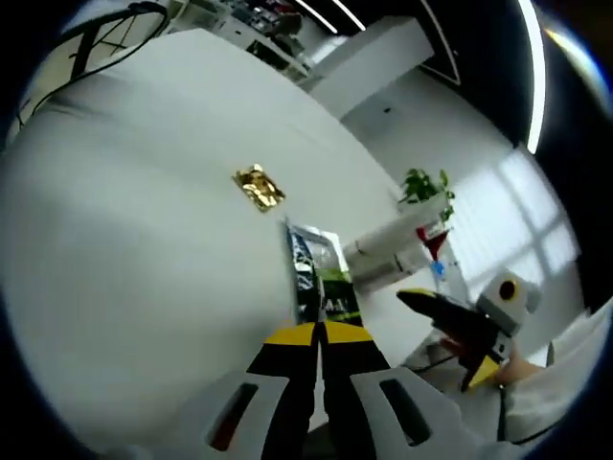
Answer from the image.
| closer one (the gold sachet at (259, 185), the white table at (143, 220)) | The white table |
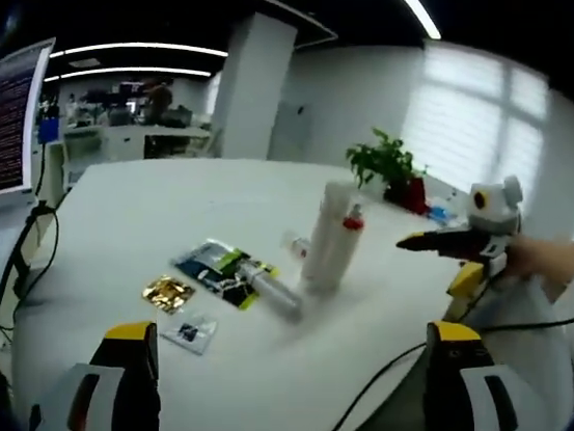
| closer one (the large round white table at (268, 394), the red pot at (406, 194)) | The large round white table |
